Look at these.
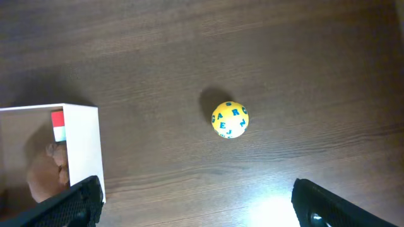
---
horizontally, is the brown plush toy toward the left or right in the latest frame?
left
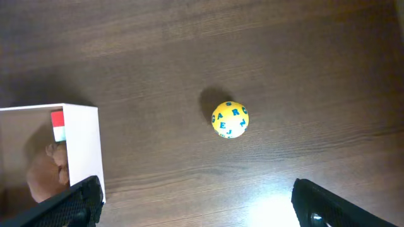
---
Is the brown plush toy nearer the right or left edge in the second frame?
left
